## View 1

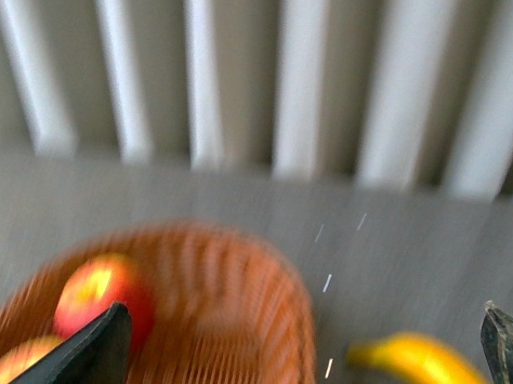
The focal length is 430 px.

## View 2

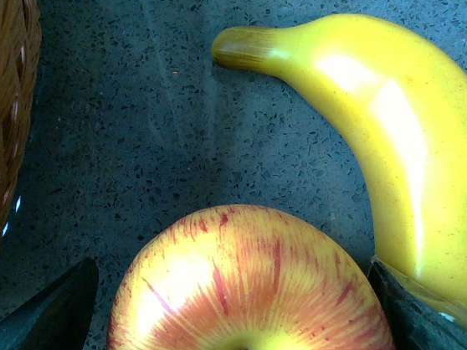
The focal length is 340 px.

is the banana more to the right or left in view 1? Right
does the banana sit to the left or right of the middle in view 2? Right
